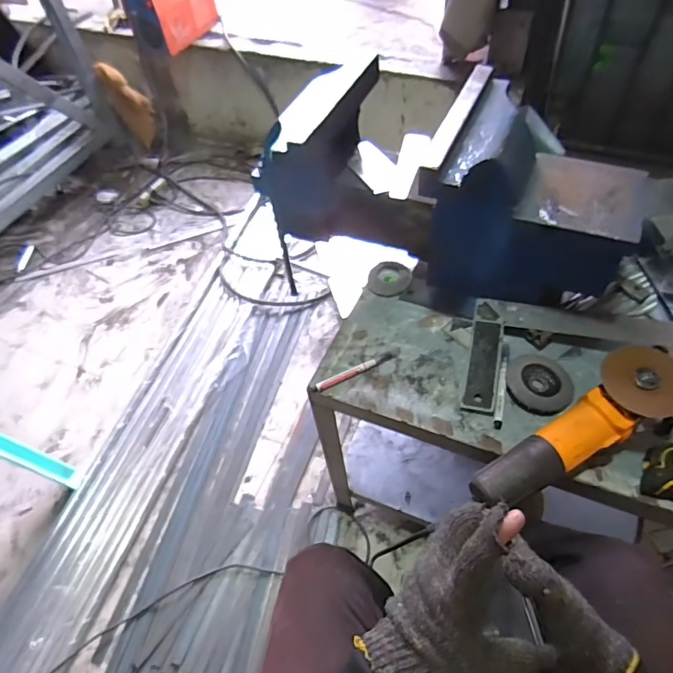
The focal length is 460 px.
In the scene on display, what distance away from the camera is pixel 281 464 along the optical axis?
117.7 centimetres

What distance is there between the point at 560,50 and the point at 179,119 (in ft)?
4.926

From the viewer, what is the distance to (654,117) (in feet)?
4.832

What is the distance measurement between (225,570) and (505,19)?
5.627ft

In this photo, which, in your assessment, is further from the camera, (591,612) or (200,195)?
(200,195)

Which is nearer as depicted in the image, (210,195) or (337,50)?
(337,50)

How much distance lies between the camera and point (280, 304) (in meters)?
1.502

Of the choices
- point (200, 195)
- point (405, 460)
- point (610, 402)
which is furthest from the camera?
point (200, 195)

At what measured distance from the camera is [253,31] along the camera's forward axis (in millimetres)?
2204

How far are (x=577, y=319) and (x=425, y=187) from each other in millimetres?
313

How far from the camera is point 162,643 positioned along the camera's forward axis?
3.117 ft

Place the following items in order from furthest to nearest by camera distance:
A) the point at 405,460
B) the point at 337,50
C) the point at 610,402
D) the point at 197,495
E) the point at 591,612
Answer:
the point at 337,50
the point at 197,495
the point at 405,460
the point at 610,402
the point at 591,612

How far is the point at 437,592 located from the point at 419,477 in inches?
25.31

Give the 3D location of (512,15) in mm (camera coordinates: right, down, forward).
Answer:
(528, -947, 1424)

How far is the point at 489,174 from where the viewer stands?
0.581 metres

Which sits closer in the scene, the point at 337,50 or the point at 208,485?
the point at 208,485

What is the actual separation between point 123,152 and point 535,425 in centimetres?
207.4

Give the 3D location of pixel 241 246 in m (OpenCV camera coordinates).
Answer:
(-0.326, -0.305, 1.659)

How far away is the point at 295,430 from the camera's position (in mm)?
1236

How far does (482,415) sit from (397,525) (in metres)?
0.542

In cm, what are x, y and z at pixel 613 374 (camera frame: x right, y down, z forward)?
(33.5, 4.8, 54.0)

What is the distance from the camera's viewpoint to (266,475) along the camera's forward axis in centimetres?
115.8

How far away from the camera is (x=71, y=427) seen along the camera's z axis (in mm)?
1286
